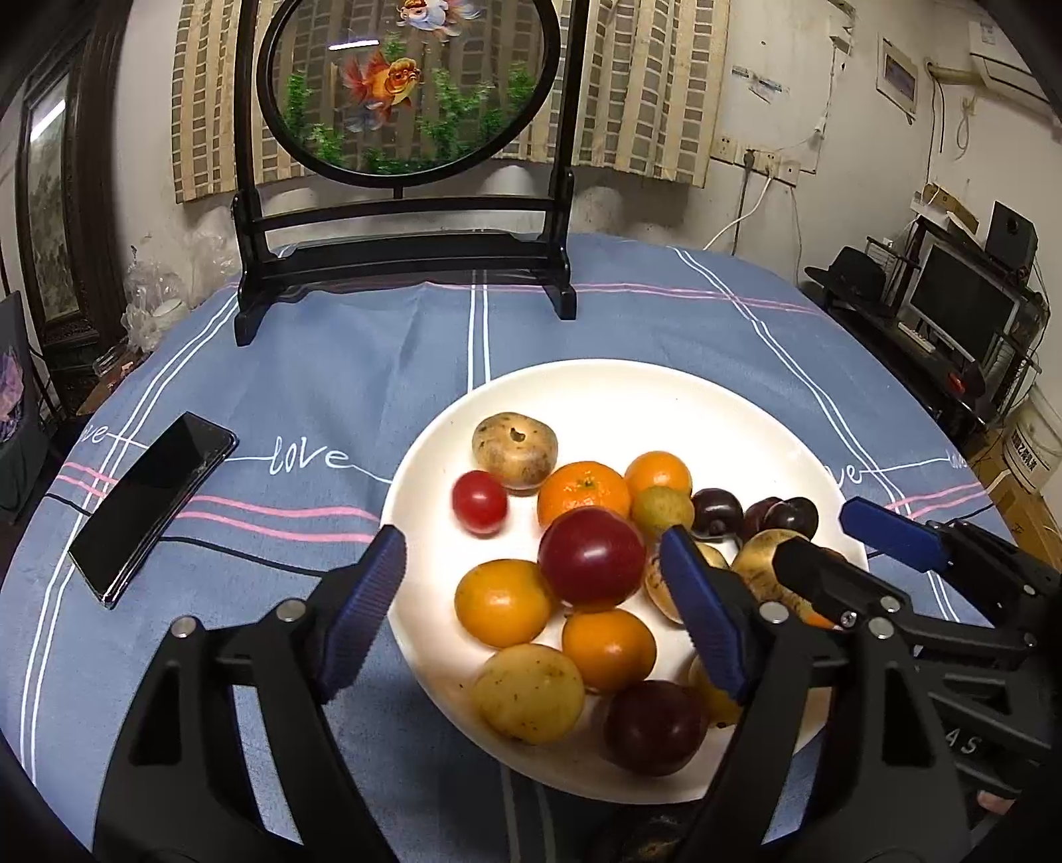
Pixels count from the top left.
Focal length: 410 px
the big red fruit @ (x=590, y=557) is the destination; in depth from the camera, the white plate @ (x=598, y=399) goes closer
The round goldfish screen, when compared with the big red fruit @ (x=590, y=557) in the photo, sits on the left.
To get to the spot where the brown spotted fruit @ (x=514, y=447) is, the round goldfish screen @ (x=404, y=86) should go, by the camera's axes, 4.4 inches to the right, 13.1 inches down and 2.9 inches back.
the on-screen vertical direction for getting the round goldfish screen to the yellow-orange fruit @ (x=501, y=604) is down
The side of the image the white plate @ (x=598, y=399) must move toward to reach the round goldfish screen is the left.
